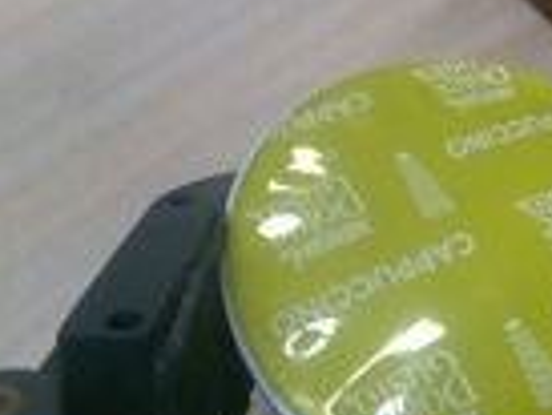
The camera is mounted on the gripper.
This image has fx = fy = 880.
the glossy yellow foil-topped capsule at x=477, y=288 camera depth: 0.075 m
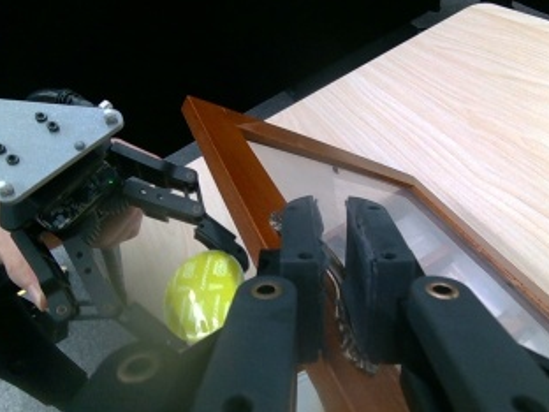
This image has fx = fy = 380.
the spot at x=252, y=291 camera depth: 0.071 m
